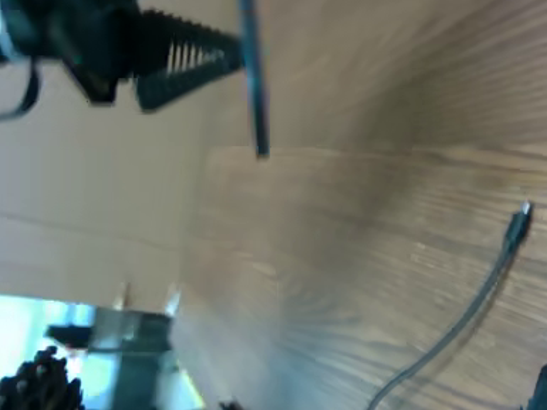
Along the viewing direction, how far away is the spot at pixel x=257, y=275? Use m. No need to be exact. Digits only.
0.65
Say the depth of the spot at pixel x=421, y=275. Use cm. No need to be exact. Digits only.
35
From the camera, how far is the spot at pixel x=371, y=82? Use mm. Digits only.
472
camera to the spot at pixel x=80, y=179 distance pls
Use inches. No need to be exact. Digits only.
41
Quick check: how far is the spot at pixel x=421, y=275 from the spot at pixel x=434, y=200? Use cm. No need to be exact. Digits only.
6
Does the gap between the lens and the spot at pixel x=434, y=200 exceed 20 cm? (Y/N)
Y.
